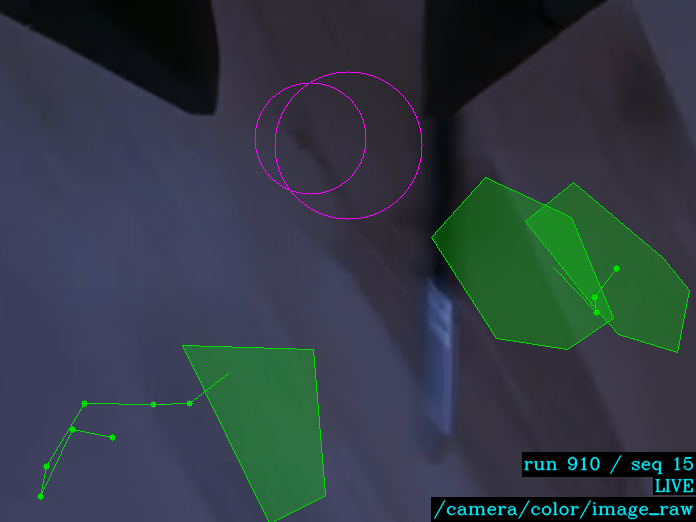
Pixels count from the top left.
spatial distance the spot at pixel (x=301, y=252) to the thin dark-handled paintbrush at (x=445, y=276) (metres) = 0.032
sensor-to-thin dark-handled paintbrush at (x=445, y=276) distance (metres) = 0.157
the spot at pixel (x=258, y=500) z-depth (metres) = 0.160
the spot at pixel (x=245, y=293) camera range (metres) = 0.154
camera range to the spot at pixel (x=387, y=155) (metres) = 0.153
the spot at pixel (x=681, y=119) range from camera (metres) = 0.156
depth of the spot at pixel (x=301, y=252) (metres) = 0.154
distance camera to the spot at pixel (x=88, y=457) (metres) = 0.156
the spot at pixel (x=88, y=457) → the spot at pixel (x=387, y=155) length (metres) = 0.090
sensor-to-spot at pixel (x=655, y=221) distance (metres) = 0.159
